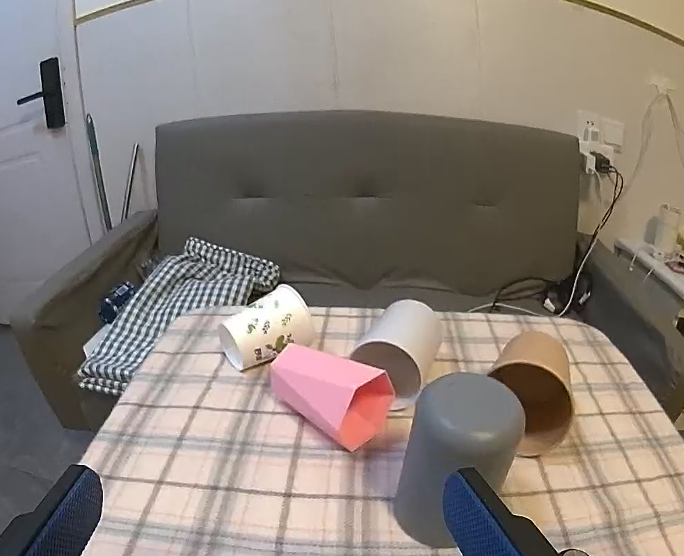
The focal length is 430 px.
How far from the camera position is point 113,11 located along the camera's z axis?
1009 mm

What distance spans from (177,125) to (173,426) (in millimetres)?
976

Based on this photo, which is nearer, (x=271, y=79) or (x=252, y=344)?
(x=252, y=344)

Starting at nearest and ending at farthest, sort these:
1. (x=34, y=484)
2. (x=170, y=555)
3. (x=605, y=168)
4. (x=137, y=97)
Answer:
(x=170, y=555) < (x=34, y=484) < (x=605, y=168) < (x=137, y=97)

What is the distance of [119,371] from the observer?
0.699m

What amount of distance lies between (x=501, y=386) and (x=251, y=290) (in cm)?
84.0

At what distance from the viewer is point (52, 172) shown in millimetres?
1227

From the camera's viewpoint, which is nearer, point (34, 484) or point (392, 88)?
point (34, 484)

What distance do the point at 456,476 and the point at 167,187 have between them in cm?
117.3

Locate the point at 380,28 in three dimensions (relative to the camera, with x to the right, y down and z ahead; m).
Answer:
(0.131, -0.683, 1.024)

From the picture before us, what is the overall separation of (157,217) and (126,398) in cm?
91.6

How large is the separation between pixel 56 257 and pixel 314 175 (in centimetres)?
104.7

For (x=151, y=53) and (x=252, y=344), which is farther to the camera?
(x=151, y=53)

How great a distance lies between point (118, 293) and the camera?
91.9cm

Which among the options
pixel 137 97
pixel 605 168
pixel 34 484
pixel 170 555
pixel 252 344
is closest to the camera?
pixel 170 555

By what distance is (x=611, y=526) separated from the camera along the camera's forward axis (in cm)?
24.4

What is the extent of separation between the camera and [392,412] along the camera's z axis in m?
0.372

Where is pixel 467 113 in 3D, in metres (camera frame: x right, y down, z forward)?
(0.355, -0.459, 1.094)

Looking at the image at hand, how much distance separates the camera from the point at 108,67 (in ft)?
3.557

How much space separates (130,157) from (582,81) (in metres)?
1.385

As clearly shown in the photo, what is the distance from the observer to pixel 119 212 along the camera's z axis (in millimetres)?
1243

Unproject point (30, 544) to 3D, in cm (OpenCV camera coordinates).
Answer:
(-5.9, 5.0, 5.4)

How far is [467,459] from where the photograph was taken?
0.693 ft
